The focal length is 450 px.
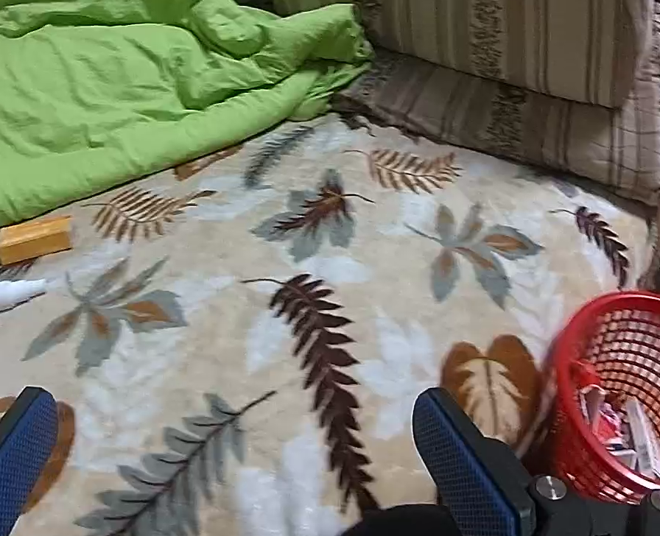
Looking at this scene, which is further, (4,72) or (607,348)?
(4,72)

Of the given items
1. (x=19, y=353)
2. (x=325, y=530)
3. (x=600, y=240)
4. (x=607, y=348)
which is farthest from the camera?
(x=600, y=240)

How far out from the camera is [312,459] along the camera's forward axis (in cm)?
26.8

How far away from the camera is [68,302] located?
38.7cm

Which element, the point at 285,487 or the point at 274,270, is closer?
the point at 285,487

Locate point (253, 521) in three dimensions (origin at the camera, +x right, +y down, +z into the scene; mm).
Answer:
(-39, 148, 233)

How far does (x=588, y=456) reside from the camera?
0.26m

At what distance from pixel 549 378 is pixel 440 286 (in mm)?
129

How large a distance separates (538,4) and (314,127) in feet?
1.37

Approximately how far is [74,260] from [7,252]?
9.7cm

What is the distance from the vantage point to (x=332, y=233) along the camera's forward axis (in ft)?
1.54

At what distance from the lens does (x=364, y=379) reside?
12.53 inches

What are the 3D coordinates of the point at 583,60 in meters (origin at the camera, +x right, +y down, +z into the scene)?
(0.343, -0.258, 0.477)

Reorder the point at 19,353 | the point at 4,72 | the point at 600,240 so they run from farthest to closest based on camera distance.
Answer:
the point at 4,72, the point at 600,240, the point at 19,353

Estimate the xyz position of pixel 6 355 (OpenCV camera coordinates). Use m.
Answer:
(-0.285, 0.081, 0.326)

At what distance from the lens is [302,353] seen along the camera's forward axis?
13.32 inches

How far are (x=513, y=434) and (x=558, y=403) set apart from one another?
0.133ft

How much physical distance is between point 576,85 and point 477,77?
7.42 inches

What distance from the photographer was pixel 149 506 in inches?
9.08

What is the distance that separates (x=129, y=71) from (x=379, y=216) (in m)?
0.49

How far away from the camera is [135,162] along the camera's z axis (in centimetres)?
58.4

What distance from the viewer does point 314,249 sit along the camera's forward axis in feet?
1.49

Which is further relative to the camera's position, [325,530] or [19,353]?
[19,353]
